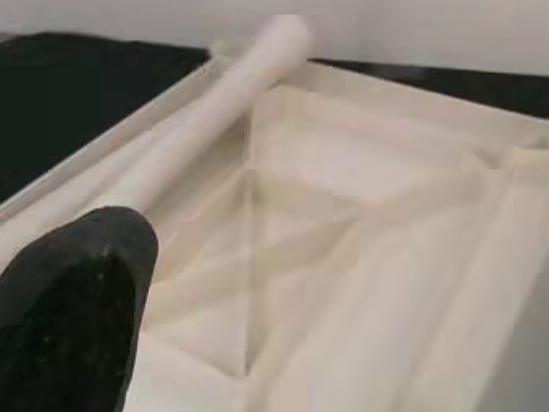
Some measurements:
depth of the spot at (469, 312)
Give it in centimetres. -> Looks like 41.5 cm.
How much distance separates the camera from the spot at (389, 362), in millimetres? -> That's 390 mm.
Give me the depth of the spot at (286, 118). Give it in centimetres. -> Its depth is about 60.8 cm.
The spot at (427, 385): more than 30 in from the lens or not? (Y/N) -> N
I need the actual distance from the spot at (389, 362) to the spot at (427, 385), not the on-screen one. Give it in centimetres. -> Close to 2.6 cm.
